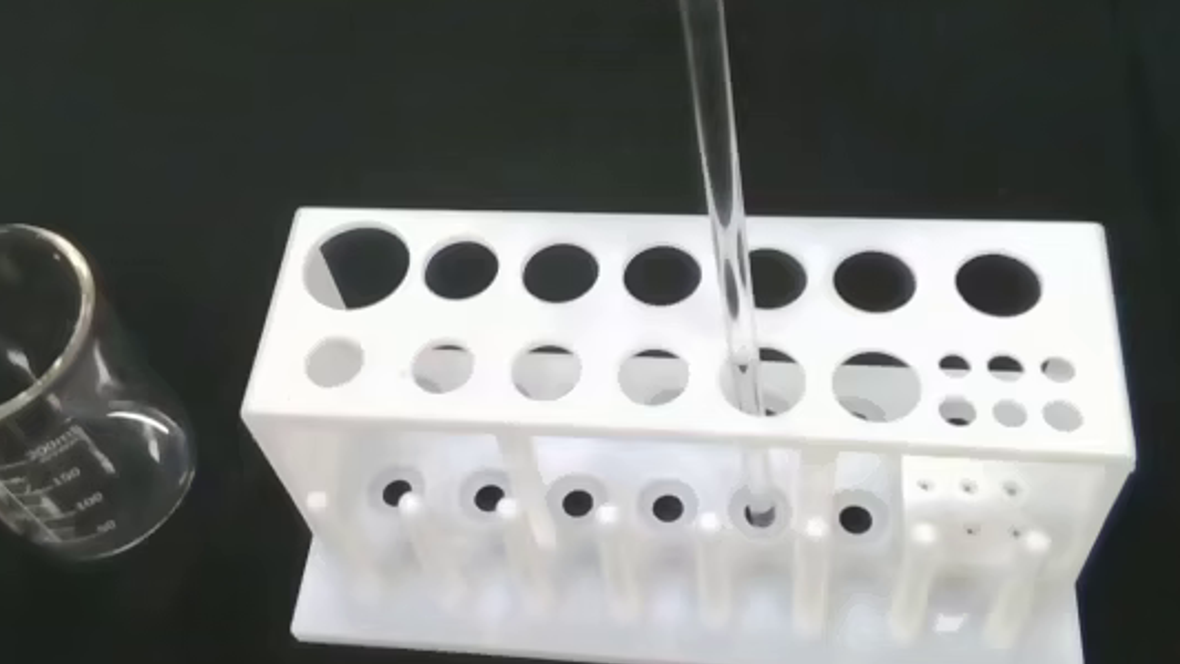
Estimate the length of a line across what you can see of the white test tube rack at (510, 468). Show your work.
True size ≈ 22.6 cm
Edge pixels: (256, 438), (1133, 463)
Size in the image = √((1133 − 256)² + (463 − 438)²) = 877 px
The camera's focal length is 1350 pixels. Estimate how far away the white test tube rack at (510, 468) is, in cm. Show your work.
Depth = focal length × true size / size in the image = 1350 × 22.6 / 877 = 34.8 cm
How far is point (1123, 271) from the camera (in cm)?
45.9
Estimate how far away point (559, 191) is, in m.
0.507
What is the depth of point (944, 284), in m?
0.359
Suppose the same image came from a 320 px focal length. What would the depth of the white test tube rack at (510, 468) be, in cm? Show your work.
Depth = focal length × true size / size in the image = 320 × 22.6 / 877 = 8.2 cm
